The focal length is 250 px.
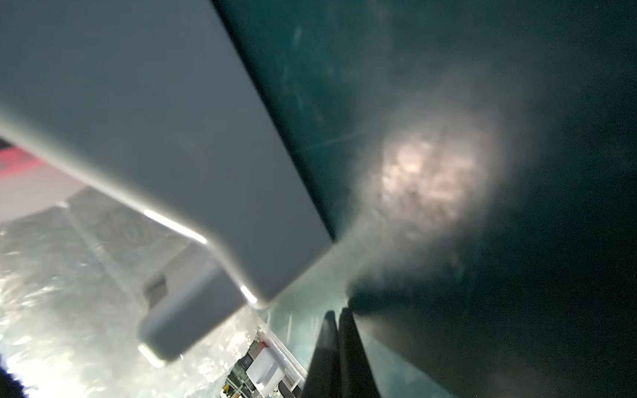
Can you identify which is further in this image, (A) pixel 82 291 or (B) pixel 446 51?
(A) pixel 82 291

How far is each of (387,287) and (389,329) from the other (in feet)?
0.064

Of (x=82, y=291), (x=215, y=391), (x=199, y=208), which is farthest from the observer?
(x=215, y=391)

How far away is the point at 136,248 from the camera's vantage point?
0.422 ft

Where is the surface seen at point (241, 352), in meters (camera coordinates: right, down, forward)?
(-0.052, 0.097, 0.174)

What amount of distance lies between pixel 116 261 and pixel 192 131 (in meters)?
0.110

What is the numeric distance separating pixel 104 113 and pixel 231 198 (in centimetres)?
2.5

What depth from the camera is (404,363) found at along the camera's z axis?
81 mm

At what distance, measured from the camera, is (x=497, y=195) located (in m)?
0.034

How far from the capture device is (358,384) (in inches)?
2.62

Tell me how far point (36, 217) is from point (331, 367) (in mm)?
138

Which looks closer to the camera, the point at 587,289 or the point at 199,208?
the point at 587,289

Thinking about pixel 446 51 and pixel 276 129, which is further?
pixel 276 129

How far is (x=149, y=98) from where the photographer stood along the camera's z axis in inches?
1.81

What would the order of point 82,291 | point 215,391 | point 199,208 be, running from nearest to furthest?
point 199,208, point 82,291, point 215,391

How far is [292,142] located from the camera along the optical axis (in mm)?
62

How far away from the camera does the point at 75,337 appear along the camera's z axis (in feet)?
0.373

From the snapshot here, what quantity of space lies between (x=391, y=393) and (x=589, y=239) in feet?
0.343

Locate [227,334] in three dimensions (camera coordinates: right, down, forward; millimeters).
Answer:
(-57, 79, 161)

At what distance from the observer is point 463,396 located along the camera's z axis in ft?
0.220

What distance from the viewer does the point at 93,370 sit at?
0.115 metres

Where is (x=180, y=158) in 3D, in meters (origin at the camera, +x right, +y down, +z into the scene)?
(-0.027, -0.007, 0.050)
